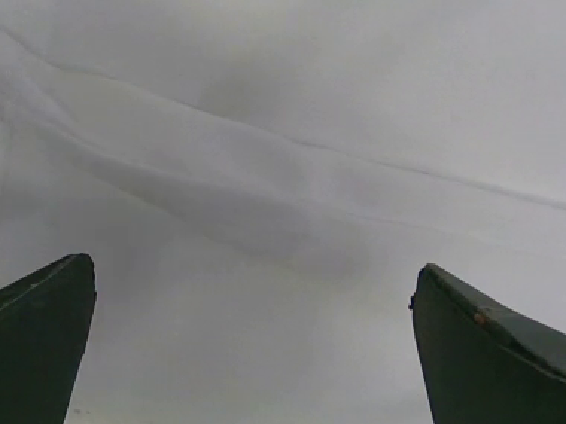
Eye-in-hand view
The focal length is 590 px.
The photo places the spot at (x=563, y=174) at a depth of 8.9 inches.
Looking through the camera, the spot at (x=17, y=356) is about 4.2 inches away.
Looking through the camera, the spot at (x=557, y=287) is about 9.5 inches away.
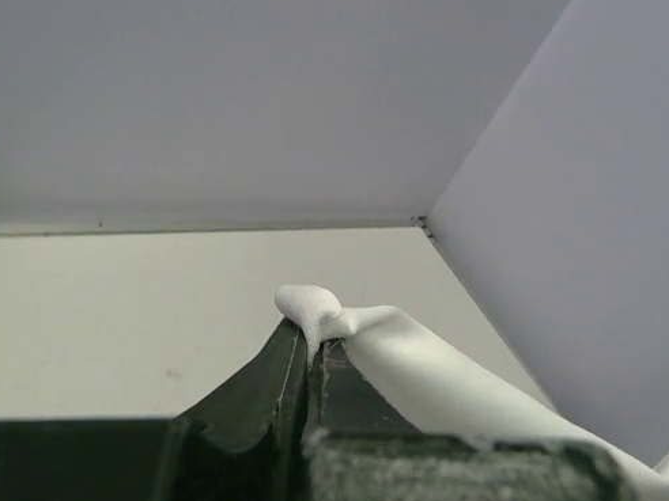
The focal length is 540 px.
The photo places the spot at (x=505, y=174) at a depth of 41.4 inches.
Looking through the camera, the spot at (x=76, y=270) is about 28.8 inches away.
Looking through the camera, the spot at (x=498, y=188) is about 42.0 inches away.
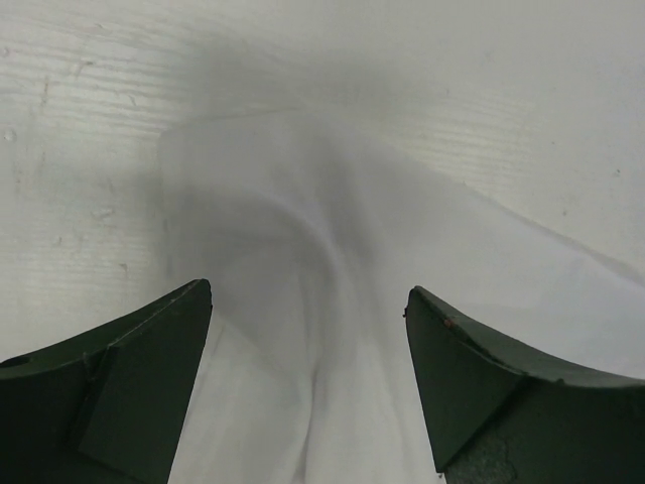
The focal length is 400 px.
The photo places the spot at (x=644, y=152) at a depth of 9.0 inches.
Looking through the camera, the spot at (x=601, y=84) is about 8.1 inches away.
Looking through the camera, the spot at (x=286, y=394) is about 8.7 inches away.
